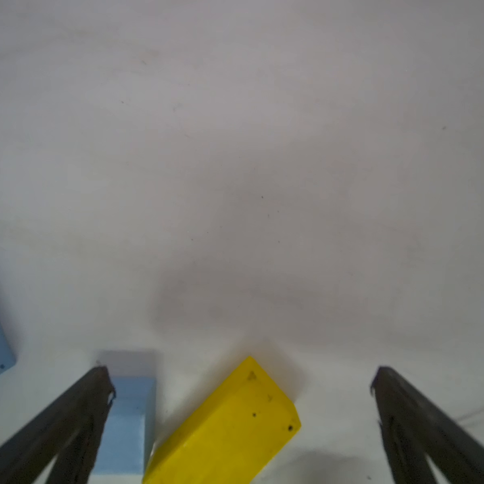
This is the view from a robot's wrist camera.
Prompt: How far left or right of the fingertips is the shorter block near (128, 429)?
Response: 45 mm left.

